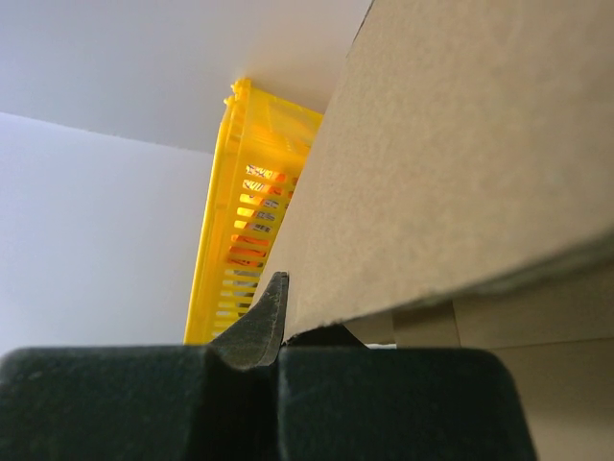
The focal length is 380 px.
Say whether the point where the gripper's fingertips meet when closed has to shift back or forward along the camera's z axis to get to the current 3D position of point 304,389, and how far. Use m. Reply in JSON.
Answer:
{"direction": "back", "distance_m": 0.117}

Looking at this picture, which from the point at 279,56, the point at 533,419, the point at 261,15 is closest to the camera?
the point at 533,419

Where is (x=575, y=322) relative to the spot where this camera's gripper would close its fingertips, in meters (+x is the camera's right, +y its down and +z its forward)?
(0.172, 0.036, 0.084)

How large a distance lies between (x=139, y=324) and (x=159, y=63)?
0.495m

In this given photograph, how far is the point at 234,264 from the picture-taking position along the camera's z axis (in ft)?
1.422

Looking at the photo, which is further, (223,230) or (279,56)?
(279,56)

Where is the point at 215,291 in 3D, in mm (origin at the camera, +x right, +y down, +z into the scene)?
(-110, 69, 439)

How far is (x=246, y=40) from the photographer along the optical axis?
0.624 meters

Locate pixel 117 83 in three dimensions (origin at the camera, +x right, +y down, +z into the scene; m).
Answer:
(-0.368, -0.286, 0.714)

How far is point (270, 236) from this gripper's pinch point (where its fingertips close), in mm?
283

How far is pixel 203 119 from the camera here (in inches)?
31.80

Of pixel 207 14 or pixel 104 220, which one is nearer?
pixel 207 14

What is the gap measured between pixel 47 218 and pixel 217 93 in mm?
431

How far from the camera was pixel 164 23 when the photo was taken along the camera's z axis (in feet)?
1.957

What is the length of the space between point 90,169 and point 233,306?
577mm

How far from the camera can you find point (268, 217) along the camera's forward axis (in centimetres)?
41.7

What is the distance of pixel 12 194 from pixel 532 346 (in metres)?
0.922

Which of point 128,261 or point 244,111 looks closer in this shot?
point 244,111

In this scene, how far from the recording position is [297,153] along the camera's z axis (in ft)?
1.325

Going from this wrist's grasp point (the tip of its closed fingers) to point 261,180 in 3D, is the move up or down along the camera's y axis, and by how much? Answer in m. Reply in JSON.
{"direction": "up", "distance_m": 0.074}

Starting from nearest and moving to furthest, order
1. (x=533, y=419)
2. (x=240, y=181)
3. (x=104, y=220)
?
(x=533, y=419), (x=240, y=181), (x=104, y=220)

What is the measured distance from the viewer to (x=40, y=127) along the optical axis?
2.702 ft

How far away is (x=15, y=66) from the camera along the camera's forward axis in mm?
679

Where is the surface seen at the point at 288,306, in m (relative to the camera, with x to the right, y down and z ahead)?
(-0.006, 0.021, 0.107)

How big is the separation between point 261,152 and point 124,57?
45.4cm

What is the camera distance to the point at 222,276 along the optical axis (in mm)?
432

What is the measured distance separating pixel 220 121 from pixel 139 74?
179 millimetres
